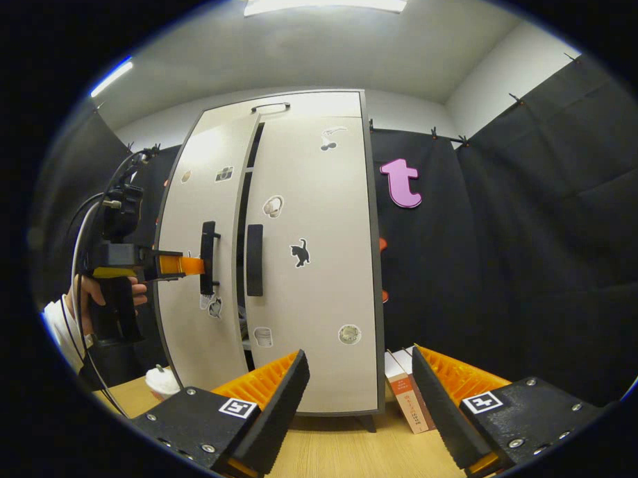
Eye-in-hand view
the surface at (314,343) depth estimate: 38.6 cm
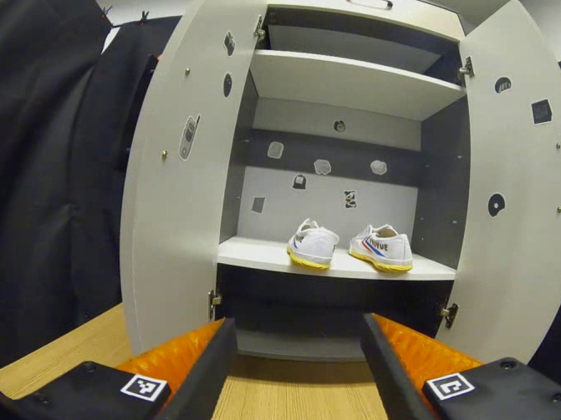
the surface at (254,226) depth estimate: 72.5 cm
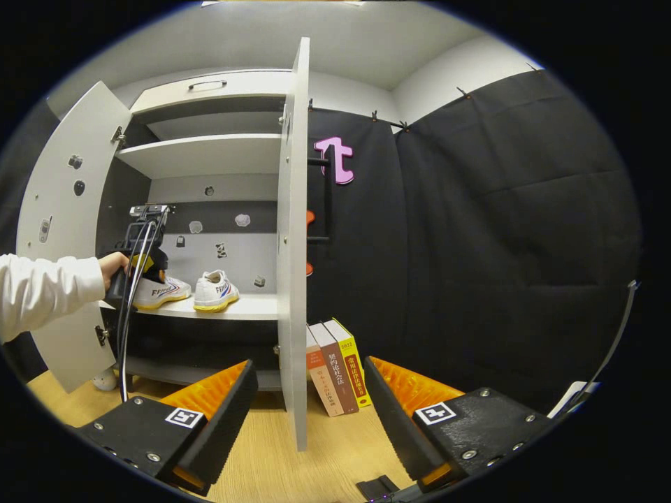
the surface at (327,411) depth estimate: 45.2 cm
